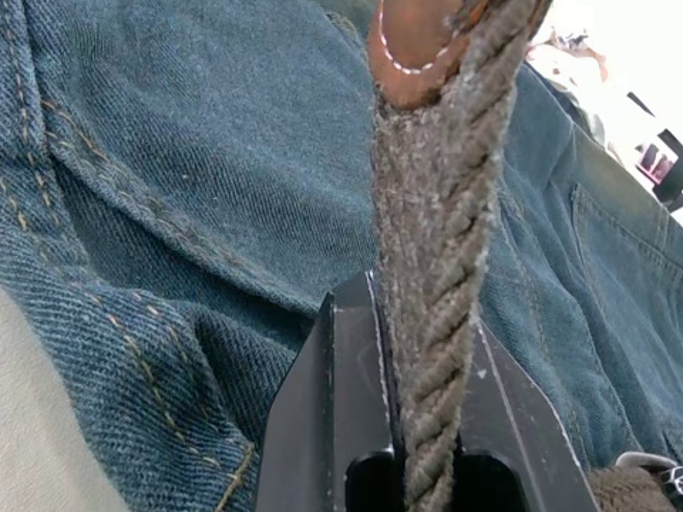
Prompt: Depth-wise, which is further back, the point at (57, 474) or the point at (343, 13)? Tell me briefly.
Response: Probably the point at (343, 13).

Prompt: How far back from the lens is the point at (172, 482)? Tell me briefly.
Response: 8 cm.

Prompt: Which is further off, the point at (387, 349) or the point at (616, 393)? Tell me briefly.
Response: The point at (616, 393), it's more distant.

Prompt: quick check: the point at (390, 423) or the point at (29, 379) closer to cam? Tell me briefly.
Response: That would be the point at (390, 423).

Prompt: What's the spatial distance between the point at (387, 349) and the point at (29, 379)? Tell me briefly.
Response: Around 6 cm, point to point.

